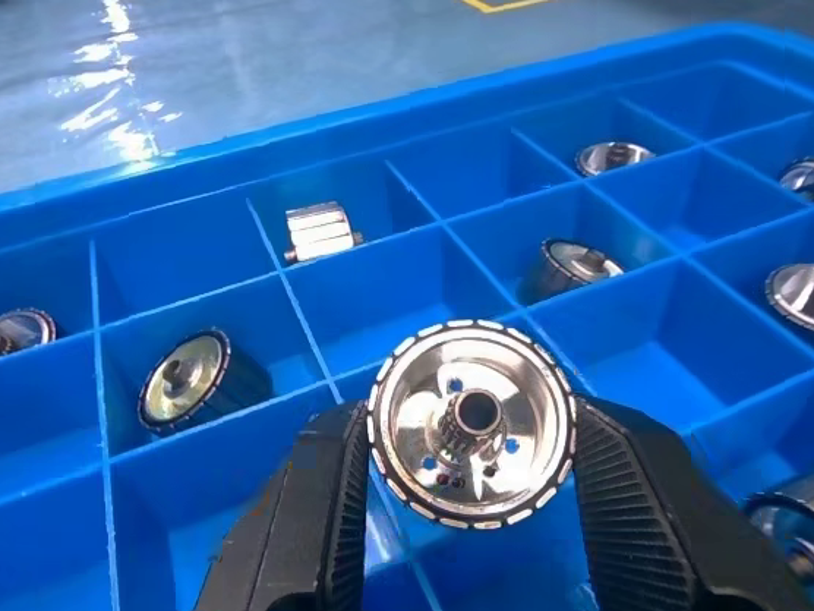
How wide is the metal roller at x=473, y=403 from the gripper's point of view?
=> 3.4 cm
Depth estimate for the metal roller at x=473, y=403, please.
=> 9.1 cm
